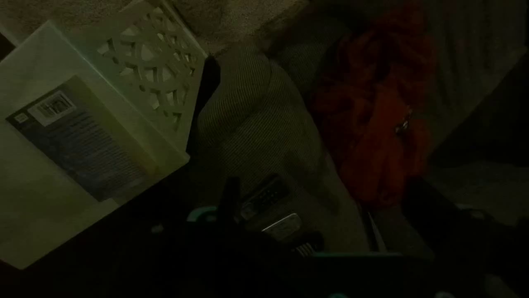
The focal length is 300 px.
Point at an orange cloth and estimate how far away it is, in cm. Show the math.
Pixel: (370, 92)
Edges: (362, 202), (376, 21)
Apparent size = sqrt((376 - 362)^2 + (202 - 21)^2) = 182 px
Real size: about 46.3 cm
Depth = focal length * real size / apparent size = 300 * 46.3 / 182 = 76.3 cm
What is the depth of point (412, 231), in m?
0.893
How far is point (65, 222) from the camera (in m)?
0.490
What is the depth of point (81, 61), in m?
0.370
